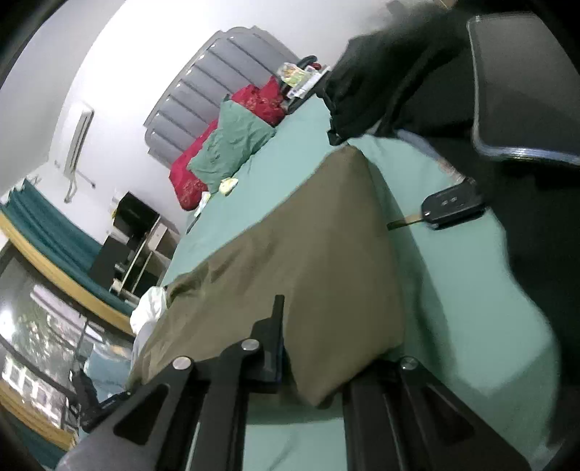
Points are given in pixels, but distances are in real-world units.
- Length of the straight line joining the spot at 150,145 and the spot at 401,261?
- 2221 millimetres
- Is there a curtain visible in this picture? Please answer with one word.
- Yes
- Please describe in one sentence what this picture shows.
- The picture shows a tilted view of a bedroom, with a brown cloth, a key and dark items lying on a pale green bed that has red and green pillows at its head.
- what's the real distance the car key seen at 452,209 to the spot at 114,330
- 2426 millimetres
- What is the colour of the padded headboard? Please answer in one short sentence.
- The padded headboard is grey.
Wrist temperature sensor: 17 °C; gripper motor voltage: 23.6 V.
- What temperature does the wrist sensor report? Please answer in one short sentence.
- The wrist sensor reports a temperature of 17 °C.
